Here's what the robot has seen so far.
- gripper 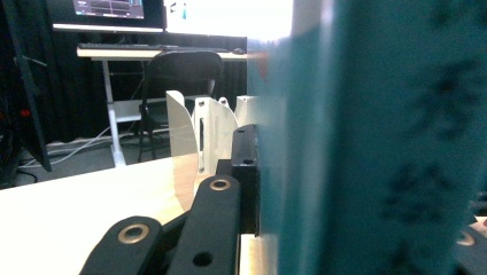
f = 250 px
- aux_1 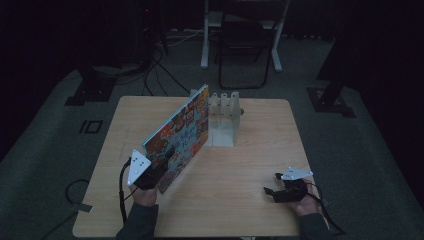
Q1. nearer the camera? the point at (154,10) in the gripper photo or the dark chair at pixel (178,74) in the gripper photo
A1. dark chair at pixel (178,74) in the gripper photo

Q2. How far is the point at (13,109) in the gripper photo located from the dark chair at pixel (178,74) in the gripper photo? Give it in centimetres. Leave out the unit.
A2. 108.4

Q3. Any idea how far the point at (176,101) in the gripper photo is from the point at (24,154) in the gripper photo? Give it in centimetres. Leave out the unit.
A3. 185.0

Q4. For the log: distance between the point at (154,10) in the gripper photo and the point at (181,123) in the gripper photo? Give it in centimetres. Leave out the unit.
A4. 165.3

